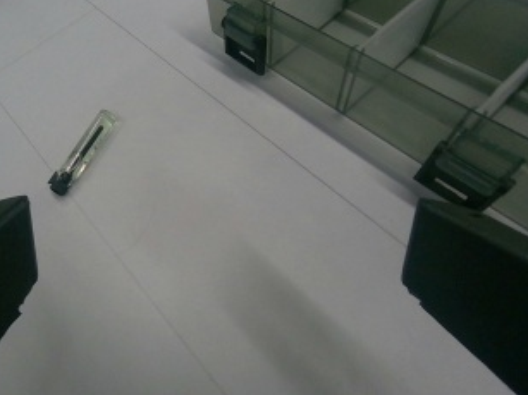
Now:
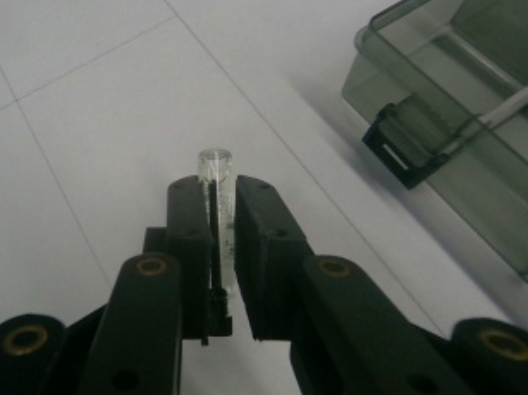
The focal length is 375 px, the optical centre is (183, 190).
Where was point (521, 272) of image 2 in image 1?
[338, 109]
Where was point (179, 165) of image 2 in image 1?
[103, 96]
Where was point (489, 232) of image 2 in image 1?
[312, 88]
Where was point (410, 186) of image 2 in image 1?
[261, 73]
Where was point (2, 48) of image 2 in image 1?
out of view
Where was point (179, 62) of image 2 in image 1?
[99, 35]
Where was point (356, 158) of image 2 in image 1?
[226, 67]
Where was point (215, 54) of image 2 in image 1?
[124, 25]
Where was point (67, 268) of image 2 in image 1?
[28, 175]
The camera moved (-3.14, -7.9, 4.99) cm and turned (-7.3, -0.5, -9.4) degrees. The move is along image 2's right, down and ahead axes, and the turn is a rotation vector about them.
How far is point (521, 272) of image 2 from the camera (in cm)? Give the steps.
Same point in image 1: (338, 109)
Lens distortion: small
With the camera's turn undone = (338, 109) rotated by (7.3, 0.5, 9.4) degrees = (362, 85)
Disparity in y = 85 - 272 = -187 px
Pixels from centre = 85 - 190 = -105 px
Depth = (focal length * move down - pixels from centre * move ahead) / disparity = (375 * (-7.9) - (-105) * 4.99) / (-187) = (-2962.5 - (-523.95)) / (-187) = -2438.55 / (-187) = 13.0 cm
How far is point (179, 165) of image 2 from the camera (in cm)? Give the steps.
Same point in image 1: (103, 96)
Lens distortion: small
With the camera's turn undone = (103, 96) rotated by (7.3, 0.5, 9.4) degrees = (124, 31)
Disparity in y = 31 - 165 = -134 px
Pixels from centre = 31 - 190 = -159 px
Depth = (focal length * move down - pixels from centre * move ahead) / disparity = (375 * (-7.9) - (-159) * 4.99) / (-134) = (-2962.5 - (-793.41)) / (-134) = -2169.09 / (-134) = 16.2 cm
